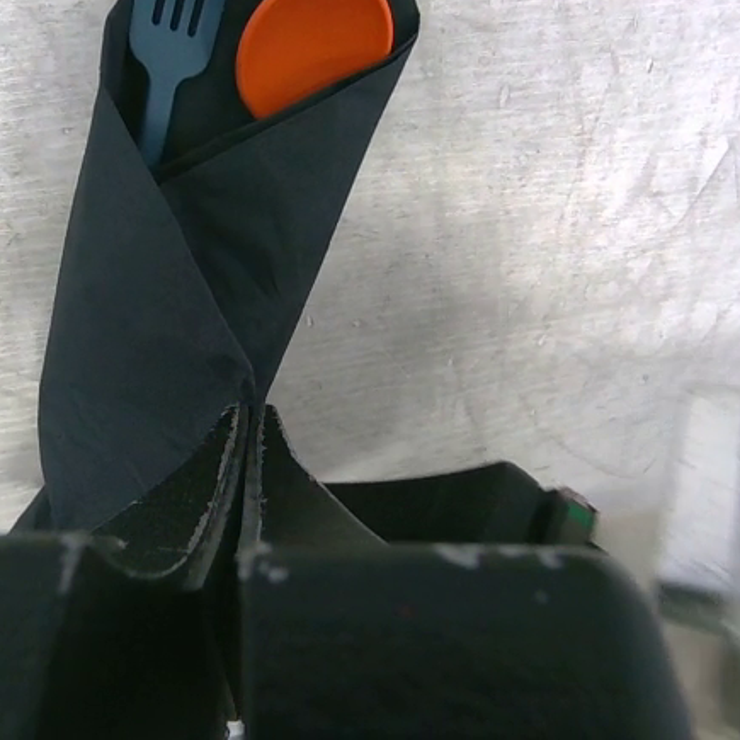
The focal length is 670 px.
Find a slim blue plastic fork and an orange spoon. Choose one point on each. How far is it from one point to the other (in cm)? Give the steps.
Slim blue plastic fork: at (177, 7), depth ≈ 16.8 cm
Orange spoon: at (322, 26), depth ≈ 16.9 cm
Gap across the image ≈ 3.7 cm
Depth gap = 16.9 − 16.8 = 0.1 cm
Straight-line distance = √(gap across the image² + depth gap²) = √(3.7² + 0.1²) = 3.7 cm
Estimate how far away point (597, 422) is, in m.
0.291
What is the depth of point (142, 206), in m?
0.177
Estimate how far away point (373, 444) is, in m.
0.261
